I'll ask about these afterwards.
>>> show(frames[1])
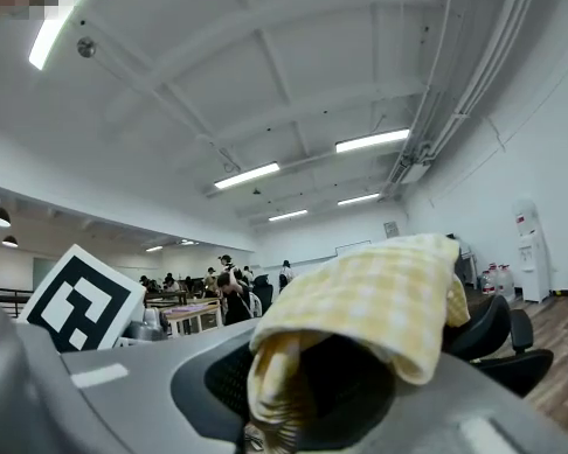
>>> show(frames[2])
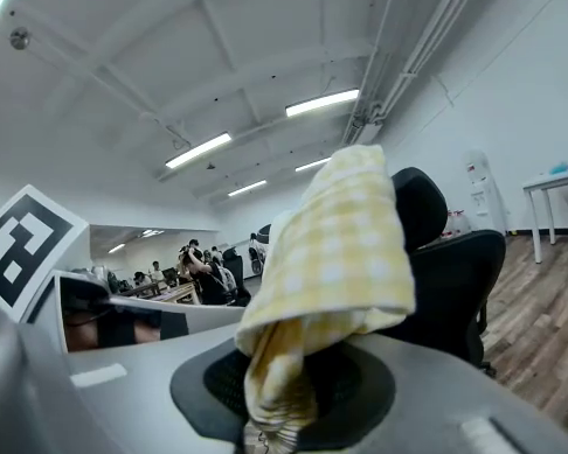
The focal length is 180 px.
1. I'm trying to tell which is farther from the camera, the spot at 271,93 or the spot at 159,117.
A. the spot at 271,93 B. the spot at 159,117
A
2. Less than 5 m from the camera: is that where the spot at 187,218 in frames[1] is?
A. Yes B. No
A
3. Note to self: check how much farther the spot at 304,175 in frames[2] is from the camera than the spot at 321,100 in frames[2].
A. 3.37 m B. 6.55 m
A
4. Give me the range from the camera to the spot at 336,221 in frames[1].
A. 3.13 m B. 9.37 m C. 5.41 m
C
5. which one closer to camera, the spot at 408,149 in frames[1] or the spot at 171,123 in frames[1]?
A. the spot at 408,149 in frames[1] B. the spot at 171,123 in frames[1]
B
